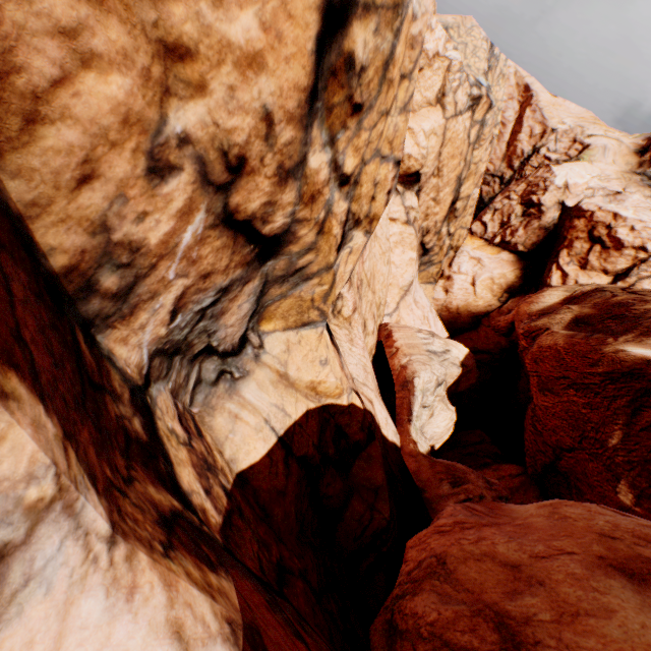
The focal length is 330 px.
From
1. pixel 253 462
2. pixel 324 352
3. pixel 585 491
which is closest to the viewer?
pixel 253 462

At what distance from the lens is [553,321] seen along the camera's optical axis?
62.6 ft

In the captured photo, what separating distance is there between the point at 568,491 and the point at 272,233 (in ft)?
61.8

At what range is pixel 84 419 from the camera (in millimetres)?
3430

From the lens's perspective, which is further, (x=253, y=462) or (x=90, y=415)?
(x=253, y=462)

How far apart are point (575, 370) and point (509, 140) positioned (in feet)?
123

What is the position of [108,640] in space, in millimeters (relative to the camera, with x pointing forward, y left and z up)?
(2695, 1798, -2607)

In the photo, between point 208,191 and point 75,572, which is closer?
point 75,572

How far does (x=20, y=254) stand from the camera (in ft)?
10.8

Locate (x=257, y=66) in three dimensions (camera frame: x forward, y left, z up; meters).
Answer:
(4.70, 0.98, 3.74)

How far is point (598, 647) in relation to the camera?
14.4ft

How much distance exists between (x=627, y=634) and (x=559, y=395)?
13.5 meters

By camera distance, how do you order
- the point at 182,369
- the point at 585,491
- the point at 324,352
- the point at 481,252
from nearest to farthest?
the point at 182,369
the point at 324,352
the point at 585,491
the point at 481,252

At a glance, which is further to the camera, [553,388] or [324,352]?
[553,388]

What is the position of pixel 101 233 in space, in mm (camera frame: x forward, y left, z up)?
(4242, 2923, 1200)

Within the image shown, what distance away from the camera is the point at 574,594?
5078 mm

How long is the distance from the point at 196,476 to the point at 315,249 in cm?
602

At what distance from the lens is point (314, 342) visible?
11.1 m

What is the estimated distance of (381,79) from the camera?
7.01 meters

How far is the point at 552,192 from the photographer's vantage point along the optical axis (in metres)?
33.2

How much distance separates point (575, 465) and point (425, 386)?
7424 mm

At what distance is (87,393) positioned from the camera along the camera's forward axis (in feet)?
12.9

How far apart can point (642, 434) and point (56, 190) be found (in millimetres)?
18695
